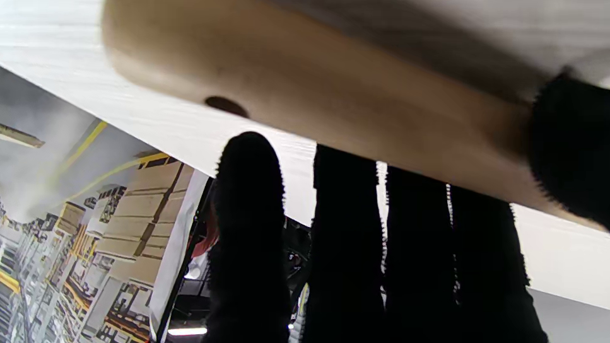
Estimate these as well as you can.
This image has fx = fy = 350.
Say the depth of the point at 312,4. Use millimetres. 84 millimetres
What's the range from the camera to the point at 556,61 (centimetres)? 7.2 centimetres
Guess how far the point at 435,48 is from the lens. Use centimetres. 8.3 centimetres
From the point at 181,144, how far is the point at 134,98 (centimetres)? 5.8 centimetres
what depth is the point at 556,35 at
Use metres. 0.067 metres
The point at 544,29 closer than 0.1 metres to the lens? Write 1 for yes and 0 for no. 1
